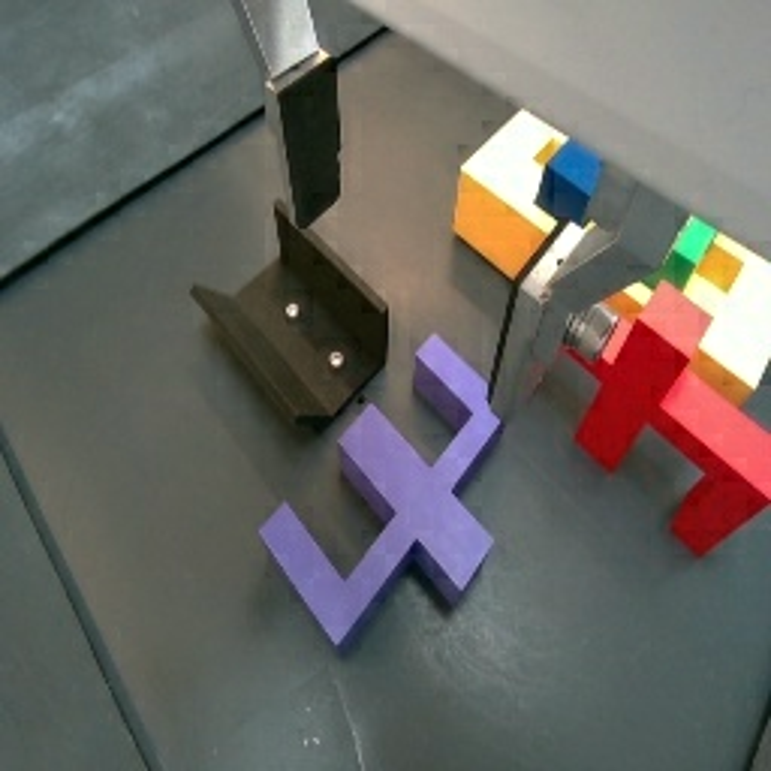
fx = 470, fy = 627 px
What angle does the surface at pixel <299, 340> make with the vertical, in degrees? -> 90
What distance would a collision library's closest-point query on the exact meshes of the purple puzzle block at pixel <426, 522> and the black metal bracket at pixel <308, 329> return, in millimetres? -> 23
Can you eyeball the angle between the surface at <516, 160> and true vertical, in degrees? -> 90
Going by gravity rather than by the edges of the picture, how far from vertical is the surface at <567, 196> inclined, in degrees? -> 1
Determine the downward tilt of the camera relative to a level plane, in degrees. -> 56
